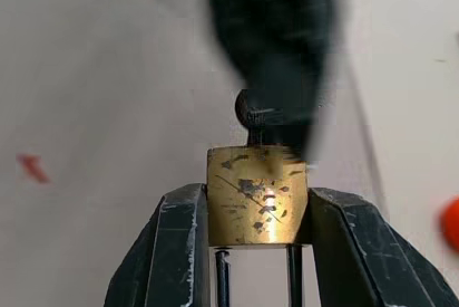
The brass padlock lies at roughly 9.7 cm from the camera.
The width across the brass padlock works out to 2.3 cm.
